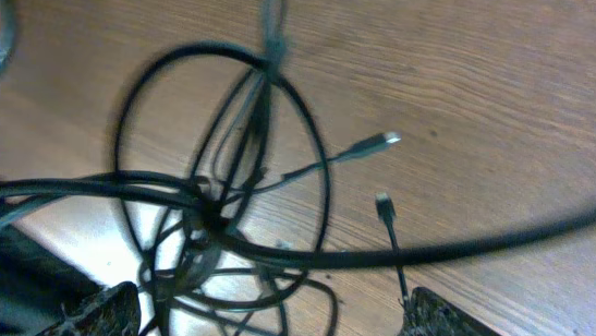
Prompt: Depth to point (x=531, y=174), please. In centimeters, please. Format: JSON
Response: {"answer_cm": 29.8}

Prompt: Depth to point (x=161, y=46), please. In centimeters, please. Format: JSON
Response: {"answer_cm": 46.5}

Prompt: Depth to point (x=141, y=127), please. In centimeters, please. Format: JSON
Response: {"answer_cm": 48.6}

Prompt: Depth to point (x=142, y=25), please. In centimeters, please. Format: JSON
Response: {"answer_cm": 48.0}

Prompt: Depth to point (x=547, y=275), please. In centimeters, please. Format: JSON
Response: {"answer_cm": 29.5}

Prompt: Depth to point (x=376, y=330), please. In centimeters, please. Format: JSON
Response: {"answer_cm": 35.5}

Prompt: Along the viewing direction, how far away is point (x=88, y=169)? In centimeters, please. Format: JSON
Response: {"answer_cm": 53.9}

